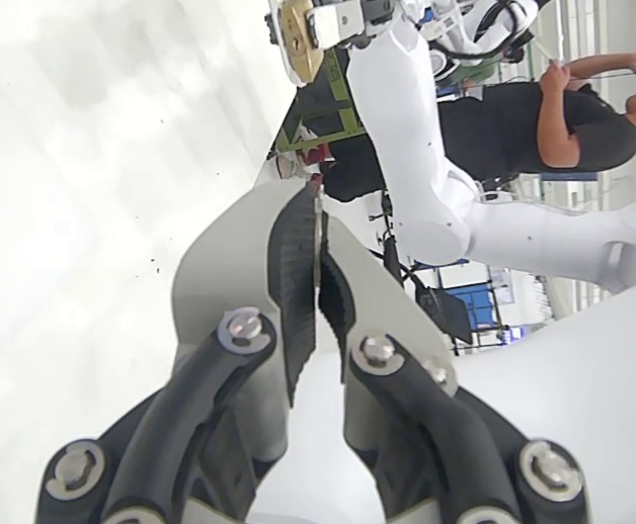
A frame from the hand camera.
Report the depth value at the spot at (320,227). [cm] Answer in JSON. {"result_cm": 12.5}
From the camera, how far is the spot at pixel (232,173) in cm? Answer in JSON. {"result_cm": 52.7}
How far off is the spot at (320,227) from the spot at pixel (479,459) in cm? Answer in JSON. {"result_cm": 6.9}
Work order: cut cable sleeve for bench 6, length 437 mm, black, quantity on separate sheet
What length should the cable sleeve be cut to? The cable sleeve should be cut to 437 mm.
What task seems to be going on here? Gripping a thin object
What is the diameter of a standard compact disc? A standard compact disc is 12 centimetres across.
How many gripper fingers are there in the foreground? There are two gripper fingers in the foreground.
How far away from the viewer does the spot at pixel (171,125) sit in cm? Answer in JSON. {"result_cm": 42.4}
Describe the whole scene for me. A grey and black robot gripper fills the foreground with its two fingers nearly closed, beside a pale, lightly marked surface. Behind it are a white robot arm and a person in a dark short-sleeved shirt, who appears sideways in the view. The background looks like a bright workspace with some blue items and equipment.
